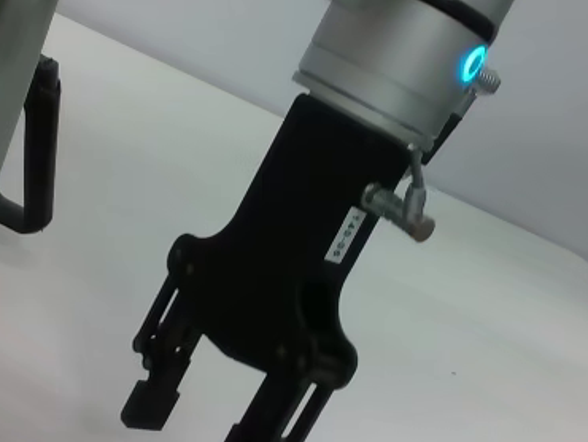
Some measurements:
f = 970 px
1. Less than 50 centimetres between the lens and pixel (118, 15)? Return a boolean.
false
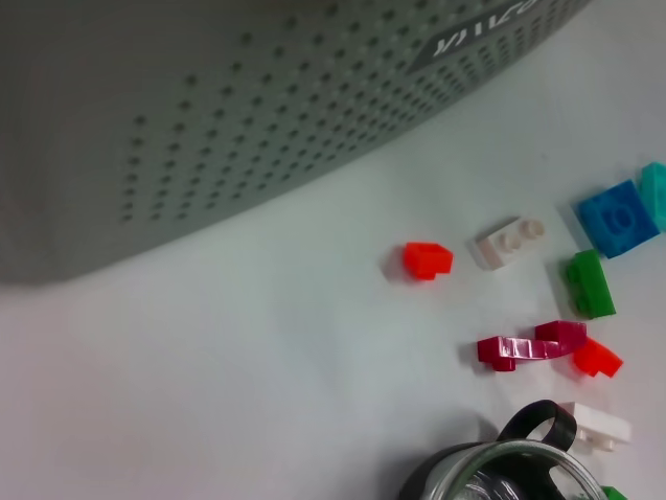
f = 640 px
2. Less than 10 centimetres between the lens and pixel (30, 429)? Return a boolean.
false
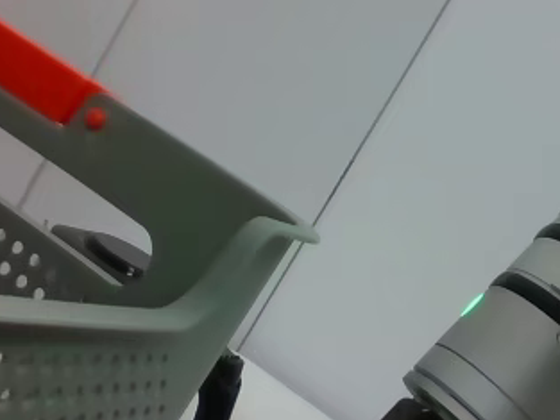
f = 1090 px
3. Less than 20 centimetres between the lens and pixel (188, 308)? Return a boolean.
false
